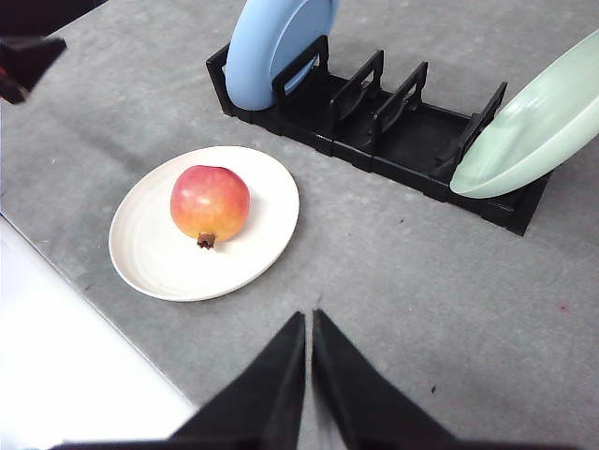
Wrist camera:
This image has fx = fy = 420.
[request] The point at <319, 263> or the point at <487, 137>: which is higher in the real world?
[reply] point at <487, 137>
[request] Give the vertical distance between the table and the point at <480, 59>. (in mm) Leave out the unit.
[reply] 0
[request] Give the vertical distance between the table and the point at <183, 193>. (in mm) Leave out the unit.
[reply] 67
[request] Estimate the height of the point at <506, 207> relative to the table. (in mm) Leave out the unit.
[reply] 26
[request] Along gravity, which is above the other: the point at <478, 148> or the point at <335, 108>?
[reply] point at <335, 108>
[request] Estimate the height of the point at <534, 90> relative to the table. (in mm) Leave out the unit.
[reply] 56
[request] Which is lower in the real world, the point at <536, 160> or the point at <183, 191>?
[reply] point at <183, 191>
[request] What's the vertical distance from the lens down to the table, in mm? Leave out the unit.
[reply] 360
